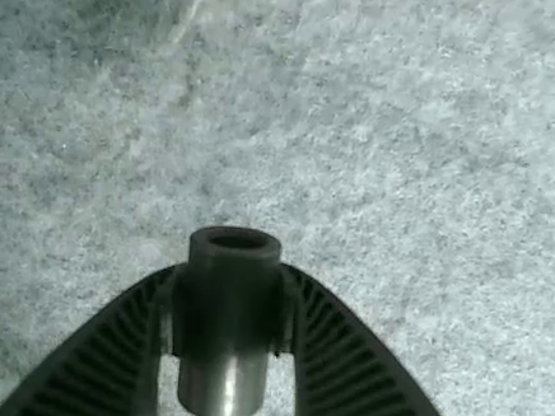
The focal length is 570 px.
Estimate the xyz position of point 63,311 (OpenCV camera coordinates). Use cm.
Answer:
(-9.2, 4.4, 24.8)

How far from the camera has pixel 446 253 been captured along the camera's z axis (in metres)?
0.259

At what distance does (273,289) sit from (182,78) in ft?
0.484

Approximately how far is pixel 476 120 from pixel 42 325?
20.8 centimetres

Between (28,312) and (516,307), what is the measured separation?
21.4 cm

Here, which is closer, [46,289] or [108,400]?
[108,400]

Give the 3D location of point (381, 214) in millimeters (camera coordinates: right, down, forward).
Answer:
(46, 3, 254)

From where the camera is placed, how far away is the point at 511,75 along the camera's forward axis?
251 millimetres

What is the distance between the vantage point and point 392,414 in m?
0.085

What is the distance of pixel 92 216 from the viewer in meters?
0.243

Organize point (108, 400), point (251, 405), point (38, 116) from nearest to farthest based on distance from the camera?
1. point (108, 400)
2. point (251, 405)
3. point (38, 116)

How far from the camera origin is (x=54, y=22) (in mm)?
231

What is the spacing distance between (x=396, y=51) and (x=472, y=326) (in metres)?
0.127

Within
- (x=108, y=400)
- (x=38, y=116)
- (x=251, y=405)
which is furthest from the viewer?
(x=38, y=116)

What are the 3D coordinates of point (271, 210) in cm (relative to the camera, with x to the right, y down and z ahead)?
(-0.2, 0.1, 24.9)

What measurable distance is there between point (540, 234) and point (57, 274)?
0.212 metres

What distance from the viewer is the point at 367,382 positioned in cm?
9.2

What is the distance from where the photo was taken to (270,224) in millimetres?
250

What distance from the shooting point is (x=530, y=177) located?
0.845 feet

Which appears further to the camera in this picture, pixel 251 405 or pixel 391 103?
pixel 391 103

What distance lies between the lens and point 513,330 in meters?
0.266

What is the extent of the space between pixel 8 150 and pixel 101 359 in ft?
0.568
